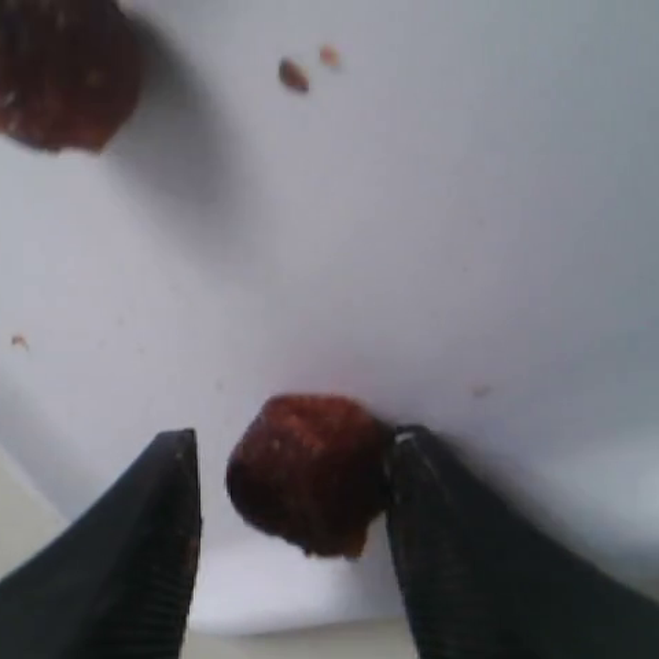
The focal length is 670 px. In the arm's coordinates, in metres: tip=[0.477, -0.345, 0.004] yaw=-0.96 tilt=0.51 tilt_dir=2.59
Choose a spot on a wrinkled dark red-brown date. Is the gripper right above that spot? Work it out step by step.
Wrinkled dark red-brown date: pixel (308, 474)
Going straight down, the gripper lands at: (294, 479)
Offset right in the picture ≈ 0.003 m
Offset up in the picture ≈ 0.002 m
Picture right, in the arm's axes = (cos(yaw), sin(yaw)) = (cos(-0.96), sin(-0.96)) = (0.574, -0.819)
Picture up, in the arm's axes = (-sin(yaw), cos(yaw)) = (0.819, 0.574)
Move = offset right * picture right + offset up * picture up = 0.003 * (0.574, -0.819) + 0.002 * (0.819, 0.574) = (0.003, -0.001) m
Goal = tip + move = (0.477, -0.345) + (0.003, -0.001) = (0.480, -0.346) m
Length of the move = sqrt(0.003^2 + (-0.001)^2) = 0.003 m
Lined up (within 0.02 m)? 0.003 < 0.02, so yes
